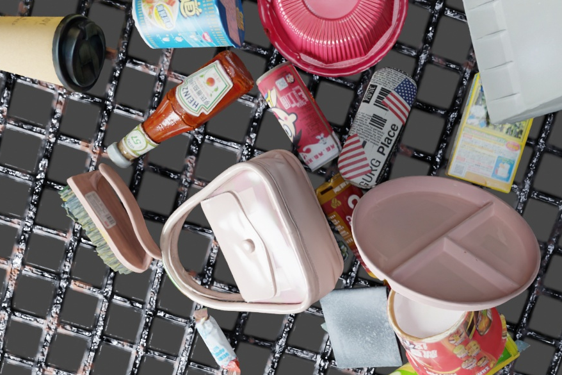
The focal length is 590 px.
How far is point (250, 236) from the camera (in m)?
0.705
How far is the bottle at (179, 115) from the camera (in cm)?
74.5
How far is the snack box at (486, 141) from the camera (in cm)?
76.9
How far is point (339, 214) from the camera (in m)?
0.744
